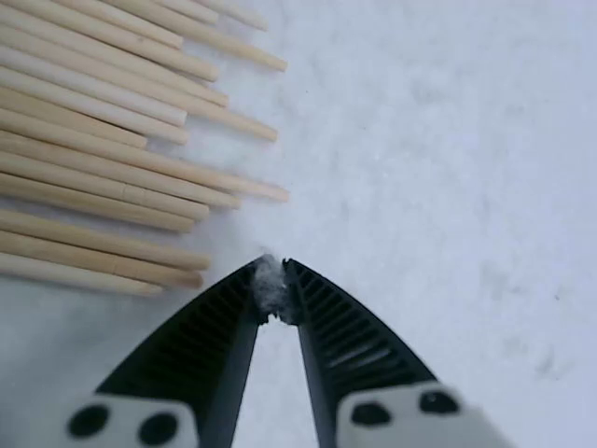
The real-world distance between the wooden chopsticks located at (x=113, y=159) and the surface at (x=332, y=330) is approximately 8 cm.
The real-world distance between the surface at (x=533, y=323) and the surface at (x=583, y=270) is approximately 4 cm.
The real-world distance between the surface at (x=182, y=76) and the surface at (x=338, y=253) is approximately 8 cm.
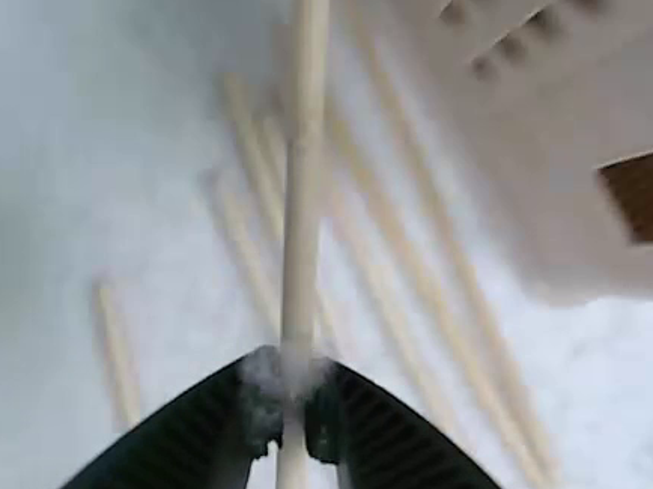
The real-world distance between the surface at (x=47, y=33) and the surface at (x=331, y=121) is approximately 10 cm.
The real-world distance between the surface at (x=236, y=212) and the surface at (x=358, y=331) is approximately 6 cm.
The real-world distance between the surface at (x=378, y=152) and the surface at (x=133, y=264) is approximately 9 cm.
